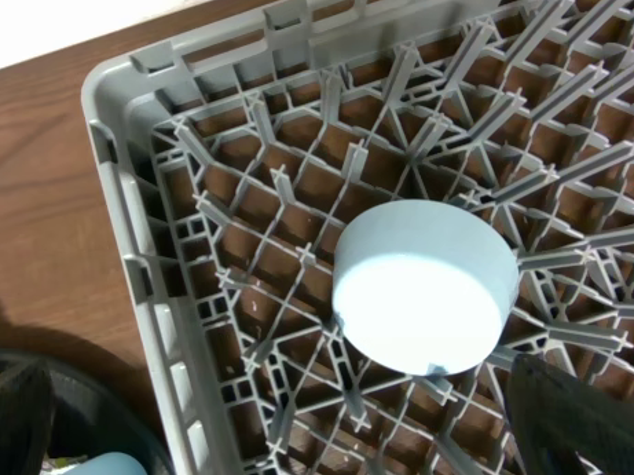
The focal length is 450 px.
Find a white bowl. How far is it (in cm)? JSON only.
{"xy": [425, 280], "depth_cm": 24.7}
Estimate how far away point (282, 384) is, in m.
0.344
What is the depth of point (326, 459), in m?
0.339
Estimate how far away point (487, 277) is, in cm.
24.2
